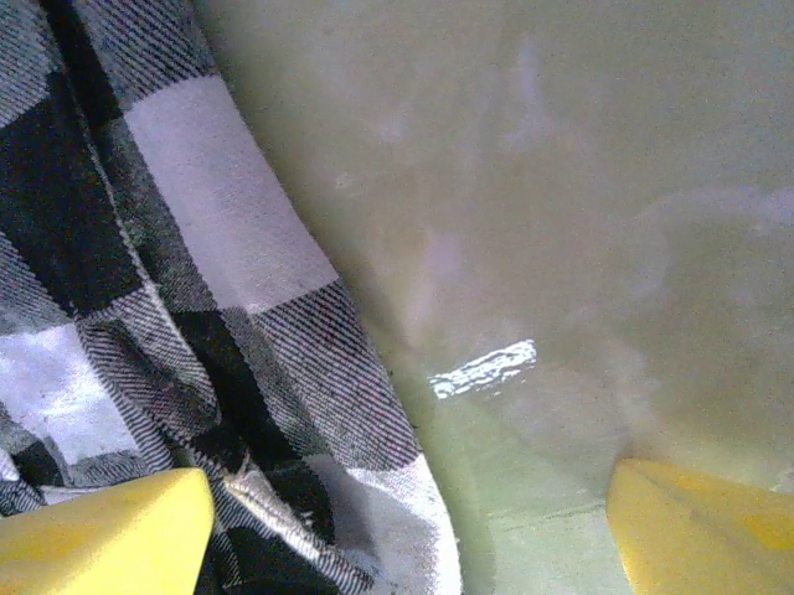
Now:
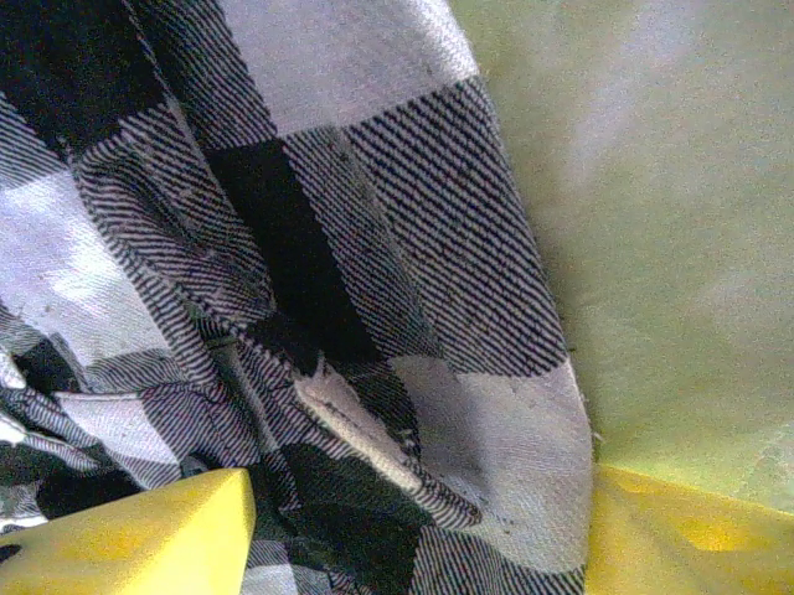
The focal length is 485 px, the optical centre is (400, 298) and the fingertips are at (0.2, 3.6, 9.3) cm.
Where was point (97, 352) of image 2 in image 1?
[81, 453]
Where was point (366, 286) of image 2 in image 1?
[279, 406]
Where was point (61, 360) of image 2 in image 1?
[50, 458]
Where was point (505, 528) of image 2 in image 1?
[392, 590]
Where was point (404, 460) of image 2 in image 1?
[304, 535]
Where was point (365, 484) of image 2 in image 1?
[288, 560]
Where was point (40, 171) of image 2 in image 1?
[53, 323]
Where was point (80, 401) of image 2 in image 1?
[61, 493]
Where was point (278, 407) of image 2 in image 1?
[221, 496]
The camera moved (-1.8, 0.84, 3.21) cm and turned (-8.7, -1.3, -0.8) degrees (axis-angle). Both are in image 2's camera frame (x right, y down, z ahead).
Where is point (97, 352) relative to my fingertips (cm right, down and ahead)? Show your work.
Match in image 1: (81, 453)
Lens distortion: small, but the point shifts too little to triangulate reliably
Depth ≈ 9.8 cm
Right of the camera = (x - centre x) × depth / focal length = (97 - 400) × 9.8 / 485 = -6.1 cm
Down from the camera = (y - centre y) × depth / focal length = (352 - 298) × 9.8 / 485 = 1.1 cm
From the fingertips = (right, down, depth) - fingertips = (-6.1, 1.1, 9.8) - (0.2, 3.6, 9.3) = (-6.3, -2.5, 0.5) cm
Between the fingers? no
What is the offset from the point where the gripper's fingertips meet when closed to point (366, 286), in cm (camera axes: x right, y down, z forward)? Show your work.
Match in image 1: (279, 406)
Lens distortion: small
Corrected for the turn = (279, 406) rotated by (8.7, 1.3, 0.8) degrees = (292, 329)
Disparity in x = 292 - 366 = -74 px
Pixels from centre = 292 - 400 = -108 px
Depth = (focal length × move right - pixels from centre × move ahead) / disparity = (485 × (-1.8) - (-108) × 3.21) / (-74) = (-873 - (-346.68)) / (-74) = -526.32 / (-74) = 7.1 cm
Right of the camera = (x - centre x) × depth / focal length = (366 - 400) × 7.1 / 485 = -0.5 cm
Down from the camera = (y - centre y) × depth / focal length = (286 - 298) × 7.1 / 485 = -0.2 cm
From the fingertips = (right, down, depth) - fingertips = (-0.5, -0.2, 7.1) - (0.2, 3.6, 9.3) = (-0.7, -3.8, -2.2) cm
Between the fingers? no
